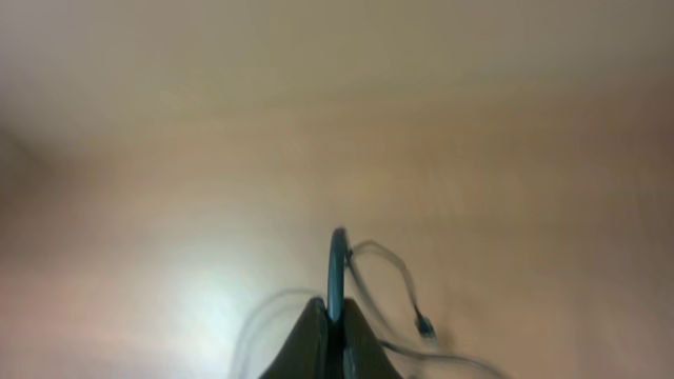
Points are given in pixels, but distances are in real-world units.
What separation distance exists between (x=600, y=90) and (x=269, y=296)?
18.49 inches

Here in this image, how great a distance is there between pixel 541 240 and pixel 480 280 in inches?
2.91

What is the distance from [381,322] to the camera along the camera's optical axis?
1.087ft

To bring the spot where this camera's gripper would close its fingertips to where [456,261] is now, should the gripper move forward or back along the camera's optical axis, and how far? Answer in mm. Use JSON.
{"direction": "forward", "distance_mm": 251}

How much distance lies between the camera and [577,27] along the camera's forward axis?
0.42m

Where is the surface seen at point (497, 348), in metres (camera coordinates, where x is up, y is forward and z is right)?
(-0.139, 0.294, 0.142)

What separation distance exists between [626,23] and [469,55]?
0.579 ft

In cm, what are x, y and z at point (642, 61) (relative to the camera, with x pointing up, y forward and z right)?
(15.9, 42.3, 38.7)

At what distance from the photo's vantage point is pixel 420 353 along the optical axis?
30.8 centimetres

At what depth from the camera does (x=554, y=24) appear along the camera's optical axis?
419 millimetres

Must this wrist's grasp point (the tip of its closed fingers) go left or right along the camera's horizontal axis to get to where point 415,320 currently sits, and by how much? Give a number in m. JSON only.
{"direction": "right", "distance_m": 0.078}

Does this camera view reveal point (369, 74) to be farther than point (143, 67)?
No

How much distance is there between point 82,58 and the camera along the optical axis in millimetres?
556

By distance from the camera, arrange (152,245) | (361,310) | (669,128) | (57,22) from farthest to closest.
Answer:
(57,22)
(152,245)
(669,128)
(361,310)

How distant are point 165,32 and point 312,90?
23.0 cm

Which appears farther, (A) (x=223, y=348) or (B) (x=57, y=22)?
(B) (x=57, y=22)

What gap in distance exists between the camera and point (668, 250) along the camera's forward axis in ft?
0.99

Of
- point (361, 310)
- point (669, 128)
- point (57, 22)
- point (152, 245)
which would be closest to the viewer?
point (361, 310)

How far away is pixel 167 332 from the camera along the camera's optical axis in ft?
1.27

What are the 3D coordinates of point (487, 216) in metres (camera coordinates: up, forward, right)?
(-0.030, 0.365, 0.164)

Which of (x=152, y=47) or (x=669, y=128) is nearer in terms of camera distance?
(x=669, y=128)

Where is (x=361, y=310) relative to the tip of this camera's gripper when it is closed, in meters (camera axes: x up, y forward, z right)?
(-0.088, 0.249, 0.028)

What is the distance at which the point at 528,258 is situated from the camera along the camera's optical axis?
0.33m

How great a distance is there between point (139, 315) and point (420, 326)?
1.082ft

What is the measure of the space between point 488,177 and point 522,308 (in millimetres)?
149

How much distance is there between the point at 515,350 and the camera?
0.951 ft

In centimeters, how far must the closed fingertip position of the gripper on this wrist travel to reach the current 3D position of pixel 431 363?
25.4
